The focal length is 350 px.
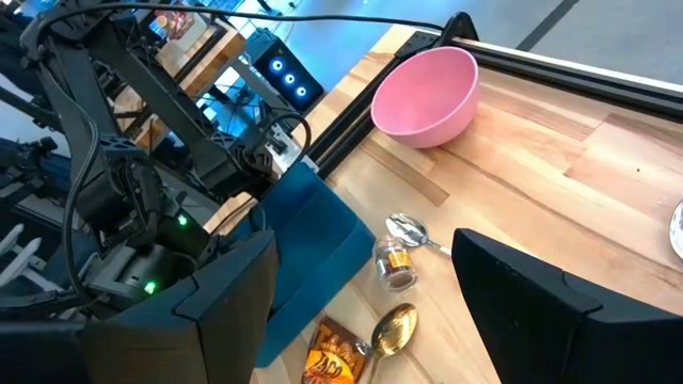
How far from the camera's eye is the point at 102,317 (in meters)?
0.295

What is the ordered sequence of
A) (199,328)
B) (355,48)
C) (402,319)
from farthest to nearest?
1. (355,48)
2. (402,319)
3. (199,328)

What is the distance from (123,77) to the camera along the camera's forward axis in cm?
43.7

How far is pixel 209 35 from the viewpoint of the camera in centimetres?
154.0

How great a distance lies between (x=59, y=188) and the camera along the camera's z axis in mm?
1483

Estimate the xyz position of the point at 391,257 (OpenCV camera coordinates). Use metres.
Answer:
(0.058, 0.075, 0.392)

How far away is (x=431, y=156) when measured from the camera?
484 mm

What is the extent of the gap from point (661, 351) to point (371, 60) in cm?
71.6

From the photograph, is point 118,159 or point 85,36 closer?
point 118,159

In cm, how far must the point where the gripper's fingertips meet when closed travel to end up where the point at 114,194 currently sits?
29.9

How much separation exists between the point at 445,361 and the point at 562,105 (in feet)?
1.052

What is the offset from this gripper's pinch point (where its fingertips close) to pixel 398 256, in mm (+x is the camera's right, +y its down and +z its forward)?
(56, 55, 282)

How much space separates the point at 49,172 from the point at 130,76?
1454 millimetres

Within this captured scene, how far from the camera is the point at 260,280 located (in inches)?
3.53

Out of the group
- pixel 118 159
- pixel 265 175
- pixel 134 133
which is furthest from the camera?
pixel 134 133

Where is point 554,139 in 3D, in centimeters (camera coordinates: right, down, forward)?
(24.5, -5.9, 39.3)

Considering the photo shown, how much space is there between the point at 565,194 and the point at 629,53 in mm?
1301

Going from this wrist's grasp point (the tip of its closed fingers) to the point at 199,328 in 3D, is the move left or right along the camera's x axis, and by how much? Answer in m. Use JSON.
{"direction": "left", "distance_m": 0.035}

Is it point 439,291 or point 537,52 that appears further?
point 537,52

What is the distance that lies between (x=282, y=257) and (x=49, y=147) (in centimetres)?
161.9

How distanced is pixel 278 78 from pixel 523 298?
231.7 cm

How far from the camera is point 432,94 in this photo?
50.5cm

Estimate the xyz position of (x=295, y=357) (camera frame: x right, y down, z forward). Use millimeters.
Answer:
(-57, 214, 444)

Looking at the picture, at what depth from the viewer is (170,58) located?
169.6cm

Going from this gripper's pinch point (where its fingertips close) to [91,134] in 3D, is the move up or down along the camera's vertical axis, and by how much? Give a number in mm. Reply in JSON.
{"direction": "up", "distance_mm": 73}

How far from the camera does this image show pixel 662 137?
1.089 ft

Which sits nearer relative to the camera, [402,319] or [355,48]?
[402,319]
